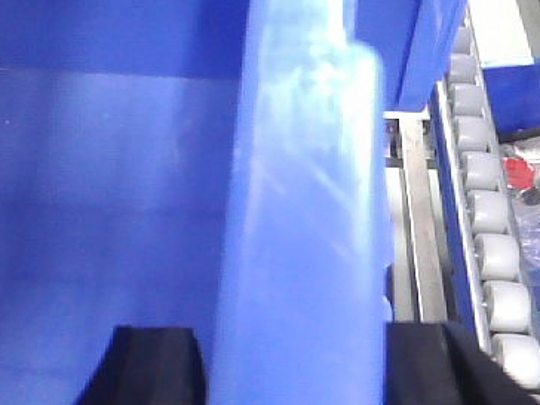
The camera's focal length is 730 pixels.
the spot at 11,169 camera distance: 29 cm
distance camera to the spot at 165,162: 30 cm
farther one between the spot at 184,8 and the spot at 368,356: the spot at 184,8
